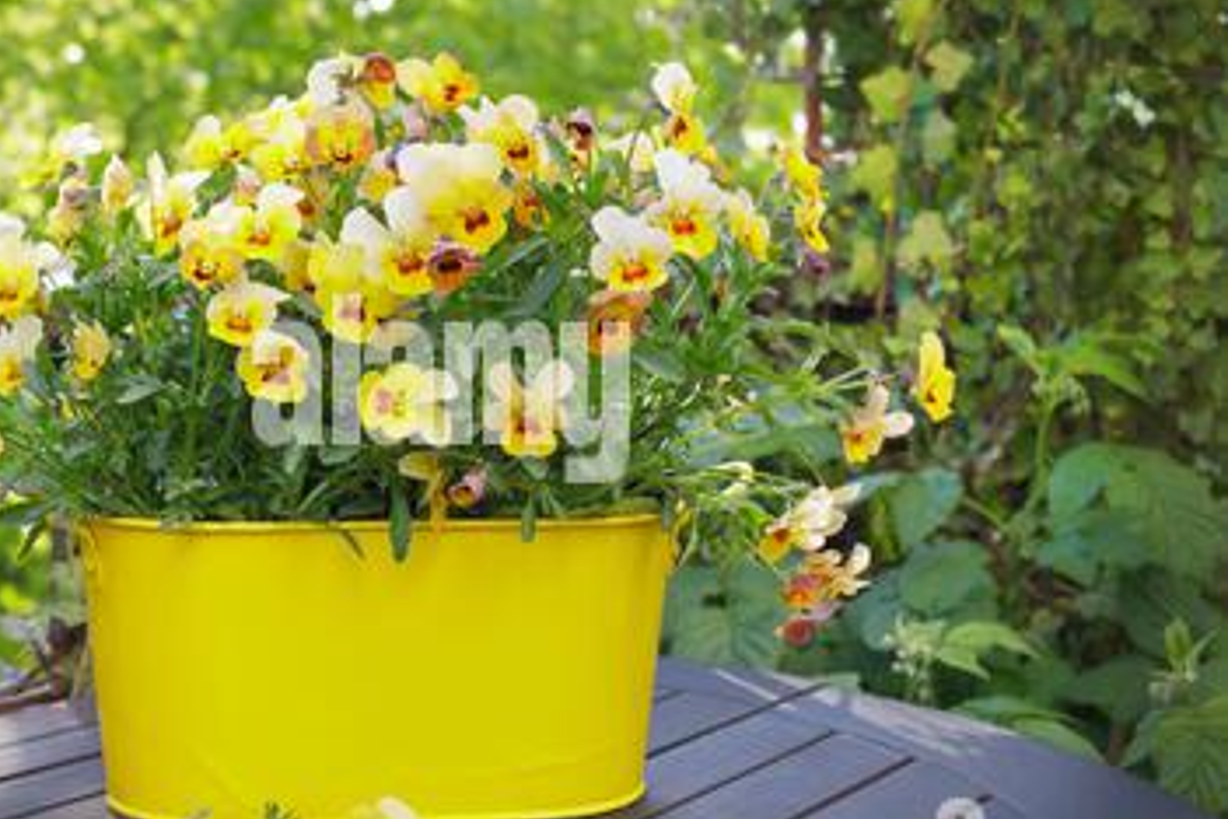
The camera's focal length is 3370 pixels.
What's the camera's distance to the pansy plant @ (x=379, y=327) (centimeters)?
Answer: ~149.3 cm
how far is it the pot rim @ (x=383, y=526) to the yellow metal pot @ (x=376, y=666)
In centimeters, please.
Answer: ~6.8 cm
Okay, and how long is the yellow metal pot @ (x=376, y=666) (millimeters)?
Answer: ~256 mm
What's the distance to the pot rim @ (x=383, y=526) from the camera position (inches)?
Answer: ~60.4 in
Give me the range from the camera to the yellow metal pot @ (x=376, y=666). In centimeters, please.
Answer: ~155.3 cm
